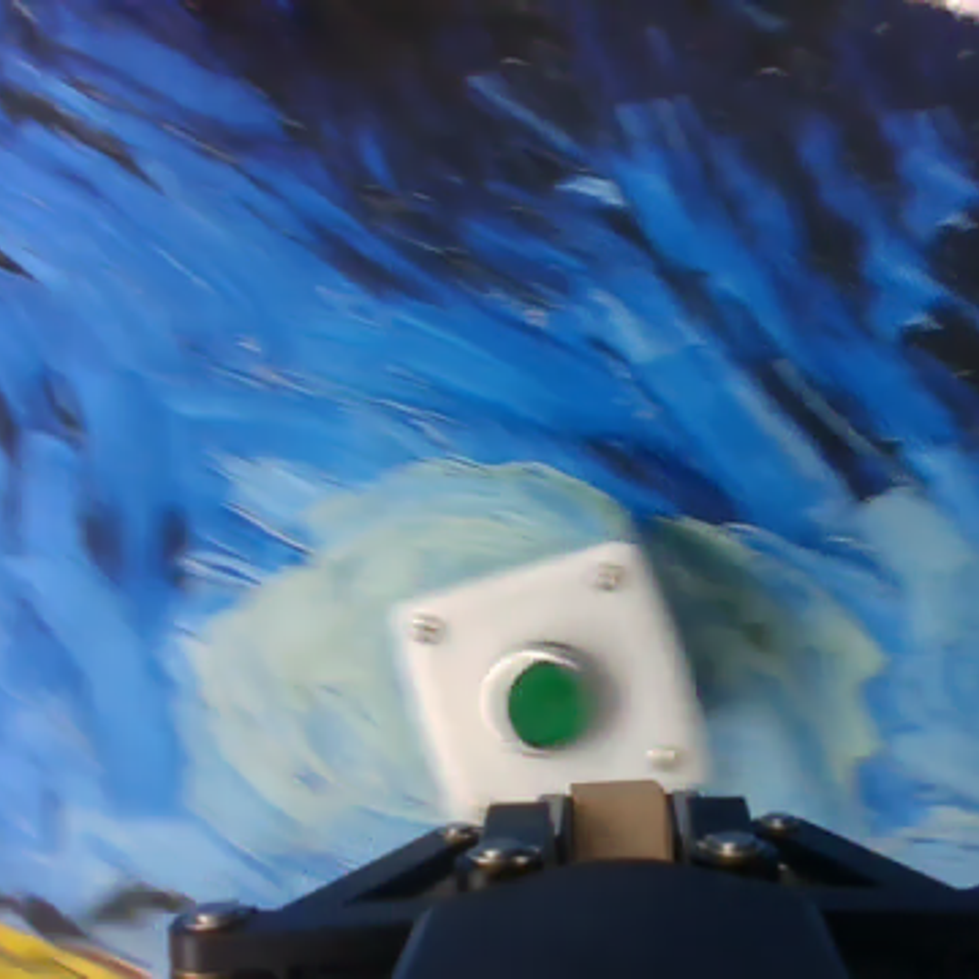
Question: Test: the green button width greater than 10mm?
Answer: yes

